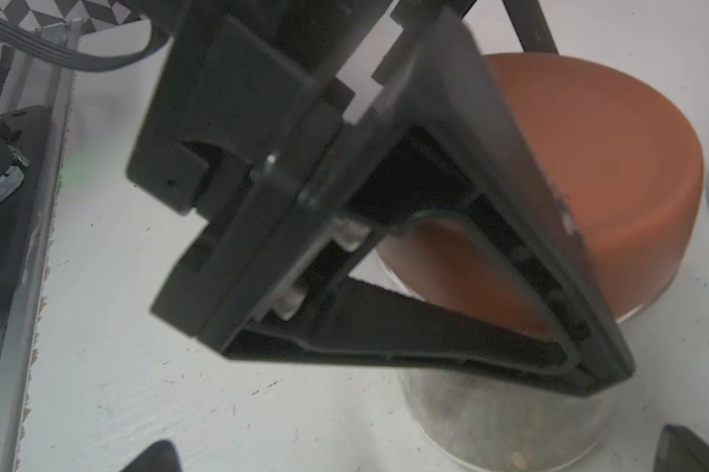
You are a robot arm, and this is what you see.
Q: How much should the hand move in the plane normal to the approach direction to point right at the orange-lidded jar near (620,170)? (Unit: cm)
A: 5.4 cm right; 4.5 cm up
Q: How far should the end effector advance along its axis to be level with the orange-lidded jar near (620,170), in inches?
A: approximately 1.2 in
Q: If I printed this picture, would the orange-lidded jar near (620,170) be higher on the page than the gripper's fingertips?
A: yes
